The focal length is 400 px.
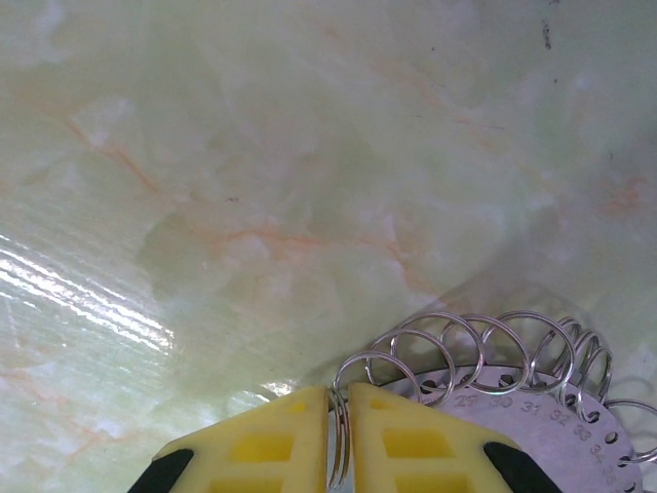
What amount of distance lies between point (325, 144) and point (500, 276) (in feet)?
0.193

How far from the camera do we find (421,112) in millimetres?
93

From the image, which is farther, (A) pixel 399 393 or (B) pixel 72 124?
(A) pixel 399 393

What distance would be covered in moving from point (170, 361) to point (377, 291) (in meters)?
0.054

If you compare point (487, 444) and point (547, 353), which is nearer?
point (487, 444)

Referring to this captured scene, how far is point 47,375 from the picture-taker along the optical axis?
0.092 meters

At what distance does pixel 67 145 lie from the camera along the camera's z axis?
0.267 ft

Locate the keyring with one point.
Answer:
(534,416)

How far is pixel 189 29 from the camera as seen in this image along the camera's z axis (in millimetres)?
80

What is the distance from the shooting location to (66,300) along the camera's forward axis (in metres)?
0.089

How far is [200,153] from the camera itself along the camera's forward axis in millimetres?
87

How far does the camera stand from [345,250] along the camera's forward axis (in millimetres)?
98

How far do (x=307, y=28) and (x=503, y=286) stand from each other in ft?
0.266

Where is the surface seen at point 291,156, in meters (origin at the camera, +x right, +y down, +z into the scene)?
(-0.009, -0.020, 0.090)

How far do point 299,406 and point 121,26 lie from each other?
83 mm

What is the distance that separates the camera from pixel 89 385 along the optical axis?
3.72 inches

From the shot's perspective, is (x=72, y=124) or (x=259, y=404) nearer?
(x=72, y=124)

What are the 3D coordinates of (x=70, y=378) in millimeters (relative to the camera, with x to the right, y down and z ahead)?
(-62, 31, 93)
